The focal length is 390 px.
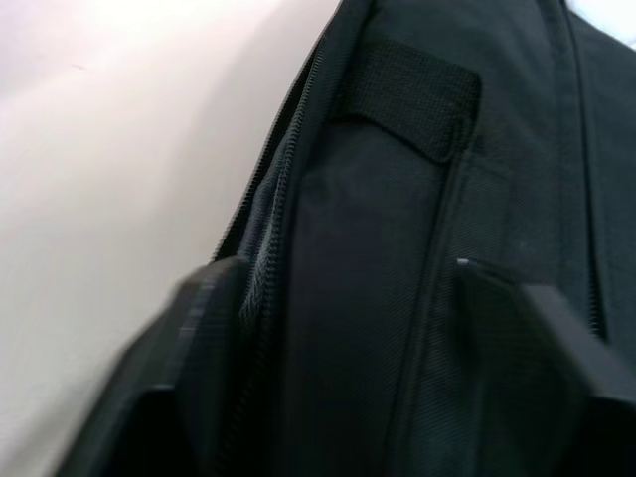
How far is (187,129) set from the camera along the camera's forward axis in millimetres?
142

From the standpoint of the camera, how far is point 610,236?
0.408 feet

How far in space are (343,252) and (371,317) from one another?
17 mm

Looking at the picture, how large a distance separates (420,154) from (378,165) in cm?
1.5

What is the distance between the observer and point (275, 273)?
3.41 inches

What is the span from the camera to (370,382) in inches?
3.41

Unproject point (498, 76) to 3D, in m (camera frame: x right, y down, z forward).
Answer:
(0.065, -0.057, 0.138)

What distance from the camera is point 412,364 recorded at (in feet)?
0.29

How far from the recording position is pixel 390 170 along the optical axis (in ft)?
0.37

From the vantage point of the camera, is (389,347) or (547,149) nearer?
(389,347)

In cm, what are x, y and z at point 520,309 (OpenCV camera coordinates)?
(3.7, 1.3, 7.0)

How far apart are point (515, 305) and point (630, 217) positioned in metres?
0.09

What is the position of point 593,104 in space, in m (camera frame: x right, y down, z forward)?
(0.108, -0.051, 0.149)

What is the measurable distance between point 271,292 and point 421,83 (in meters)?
0.08

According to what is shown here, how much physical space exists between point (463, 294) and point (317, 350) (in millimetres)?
36

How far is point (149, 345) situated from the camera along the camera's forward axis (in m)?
0.06

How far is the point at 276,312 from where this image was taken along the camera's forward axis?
85 millimetres

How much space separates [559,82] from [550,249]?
7.5 centimetres

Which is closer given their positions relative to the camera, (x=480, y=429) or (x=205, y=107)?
(x=480, y=429)

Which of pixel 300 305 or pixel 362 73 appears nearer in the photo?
pixel 300 305

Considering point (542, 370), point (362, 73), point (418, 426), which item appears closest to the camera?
point (542, 370)

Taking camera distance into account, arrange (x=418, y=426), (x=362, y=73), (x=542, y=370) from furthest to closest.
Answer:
(x=362, y=73) → (x=418, y=426) → (x=542, y=370)

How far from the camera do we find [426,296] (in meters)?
0.10
